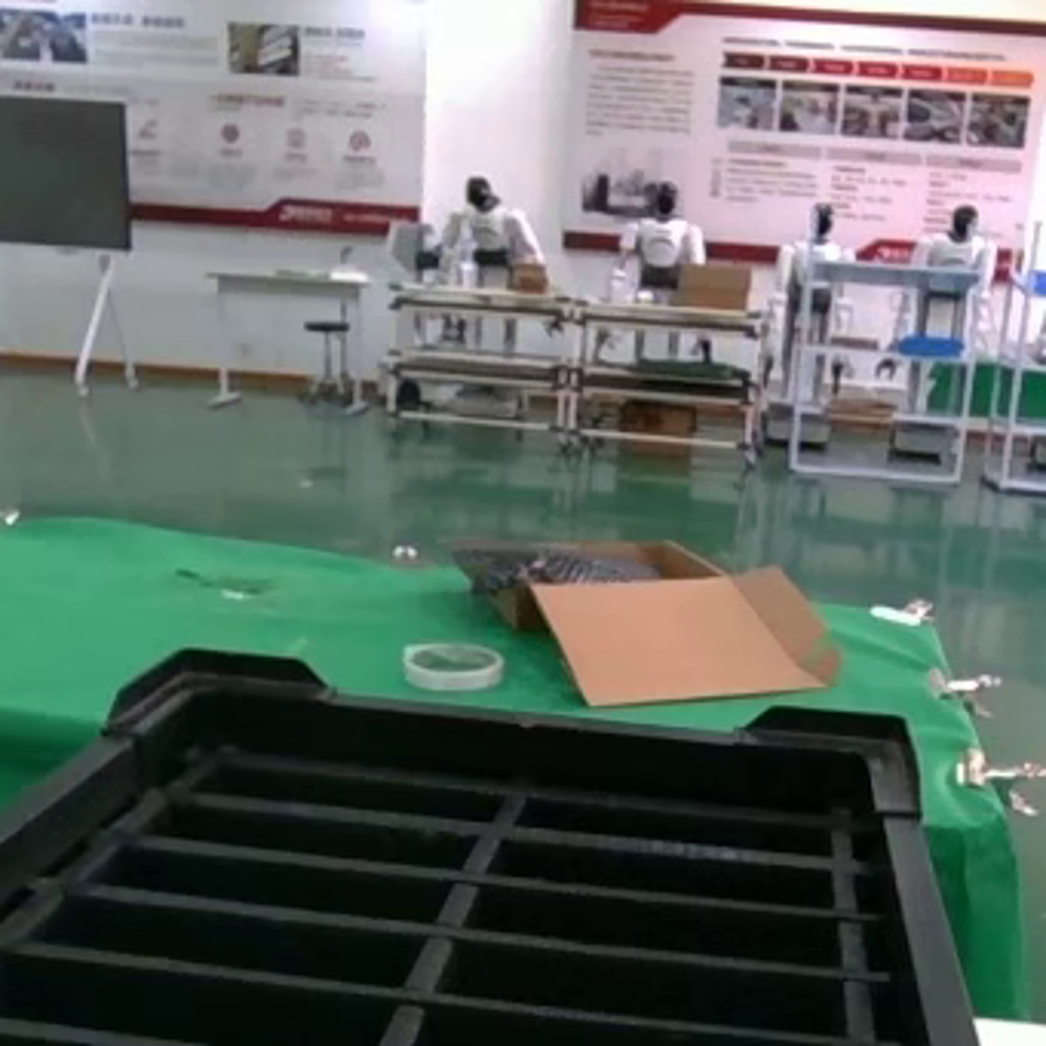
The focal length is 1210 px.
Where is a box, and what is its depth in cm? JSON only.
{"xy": [691, 636], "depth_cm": 98.8}
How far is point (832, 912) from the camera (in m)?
0.434
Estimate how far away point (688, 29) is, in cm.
608.1
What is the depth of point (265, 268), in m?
6.509
